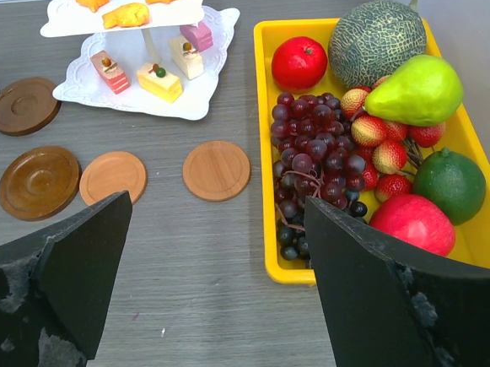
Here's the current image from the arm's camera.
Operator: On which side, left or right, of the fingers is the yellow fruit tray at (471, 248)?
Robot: right
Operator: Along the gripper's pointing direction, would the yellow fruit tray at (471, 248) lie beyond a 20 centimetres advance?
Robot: nope
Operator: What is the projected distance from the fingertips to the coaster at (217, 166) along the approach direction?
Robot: about 19.6 centimetres
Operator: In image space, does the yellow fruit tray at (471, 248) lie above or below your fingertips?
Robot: below
